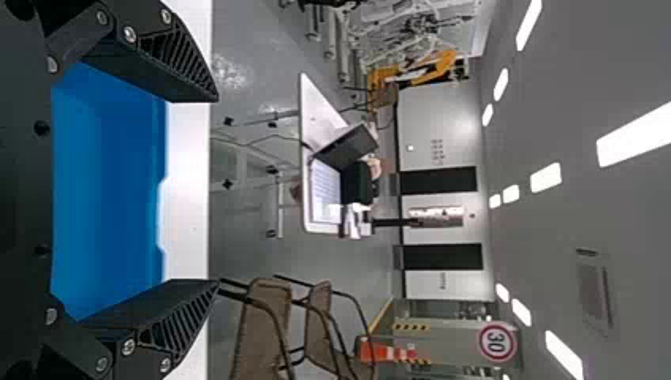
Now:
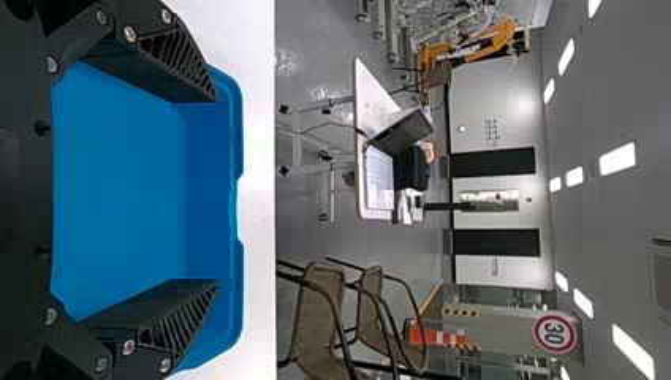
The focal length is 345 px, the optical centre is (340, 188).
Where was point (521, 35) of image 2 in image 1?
[461, 63]
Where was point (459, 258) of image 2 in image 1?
[409, 274]
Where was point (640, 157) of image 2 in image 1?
[564, 176]
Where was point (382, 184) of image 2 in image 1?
[328, 198]
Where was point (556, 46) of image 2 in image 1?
[492, 75]
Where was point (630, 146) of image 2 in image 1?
[556, 165]
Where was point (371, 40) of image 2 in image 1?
[321, 59]
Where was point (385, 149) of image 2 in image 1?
[331, 163]
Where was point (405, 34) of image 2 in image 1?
[356, 55]
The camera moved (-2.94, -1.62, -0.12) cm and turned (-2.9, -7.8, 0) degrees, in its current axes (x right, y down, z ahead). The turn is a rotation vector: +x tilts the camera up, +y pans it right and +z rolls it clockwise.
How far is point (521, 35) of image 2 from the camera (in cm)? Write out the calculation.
Match in image 1: (461, 63)
Lens distortion: small
Without the rotation = (461, 63) rotated by (2.9, 7.8, 0) degrees = (520, 34)
Shift in x = 520 - 521 = -1 px, too small to triangulate
Estimated depth ~ 549.7 cm
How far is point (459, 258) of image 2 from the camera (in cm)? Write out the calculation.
Match in image 1: (409, 274)
Lens distortion: small
Without the rotation = (409, 274) rotated by (2.9, 7.8, 0) degrees = (458, 258)
Shift in x = 458 - 459 = -1 px, too small to triangulate
Estimated depth ~ 820.4 cm
